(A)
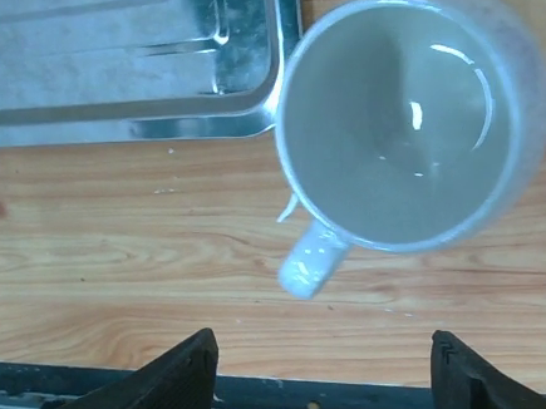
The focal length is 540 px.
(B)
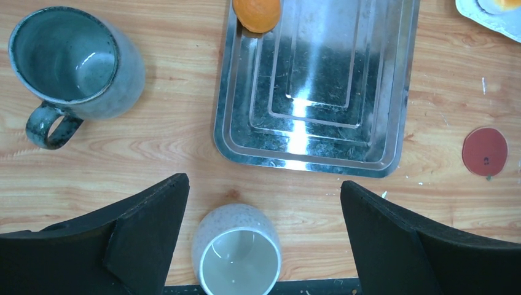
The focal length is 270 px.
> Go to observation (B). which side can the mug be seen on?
Left
